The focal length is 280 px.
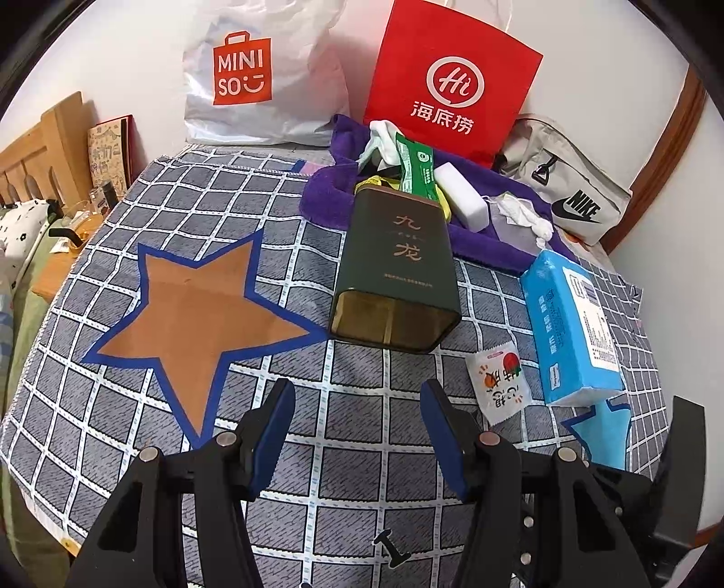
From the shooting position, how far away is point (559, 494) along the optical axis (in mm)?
47

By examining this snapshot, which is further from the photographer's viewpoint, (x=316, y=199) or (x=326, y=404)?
(x=316, y=199)

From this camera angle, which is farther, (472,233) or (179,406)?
(472,233)

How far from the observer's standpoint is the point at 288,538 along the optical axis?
0.12 meters

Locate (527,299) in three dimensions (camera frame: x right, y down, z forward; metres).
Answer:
(0.191, -0.017, 0.270)

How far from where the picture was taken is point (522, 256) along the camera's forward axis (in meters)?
0.27

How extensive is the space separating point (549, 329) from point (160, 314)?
0.35m

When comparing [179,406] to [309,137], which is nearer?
[179,406]

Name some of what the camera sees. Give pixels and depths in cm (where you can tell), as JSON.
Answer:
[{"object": "wooden headboard", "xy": [41, 149]}, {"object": "orange logo", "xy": [267, 77]}, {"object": "propped illustrated book", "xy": [111, 152]}, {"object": "black logo", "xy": [571, 212], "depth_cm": 38.3}]

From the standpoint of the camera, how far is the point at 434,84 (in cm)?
28.3

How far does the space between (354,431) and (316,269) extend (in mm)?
132

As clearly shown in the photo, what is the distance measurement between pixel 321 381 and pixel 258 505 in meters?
0.10

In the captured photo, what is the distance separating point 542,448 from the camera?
7.23 inches

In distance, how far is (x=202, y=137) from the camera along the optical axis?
0.31 metres

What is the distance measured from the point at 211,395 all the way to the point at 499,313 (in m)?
0.26

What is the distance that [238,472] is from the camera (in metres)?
0.07

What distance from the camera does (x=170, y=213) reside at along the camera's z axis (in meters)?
0.24

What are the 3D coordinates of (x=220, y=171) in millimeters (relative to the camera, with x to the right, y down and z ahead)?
(-170, -177, 281)
